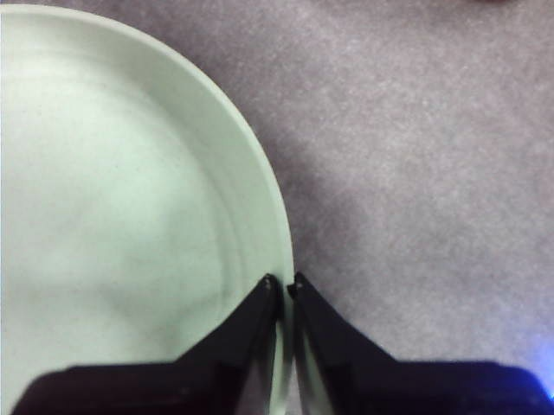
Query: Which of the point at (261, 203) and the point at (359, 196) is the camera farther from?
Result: That would be the point at (359, 196).
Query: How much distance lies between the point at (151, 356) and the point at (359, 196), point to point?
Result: approx 101 mm
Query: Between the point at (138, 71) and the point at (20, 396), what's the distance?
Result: That's roughly 126 mm.
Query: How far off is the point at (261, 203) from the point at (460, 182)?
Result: Around 82 mm, point to point.
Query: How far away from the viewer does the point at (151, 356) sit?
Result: Close to 148 mm.
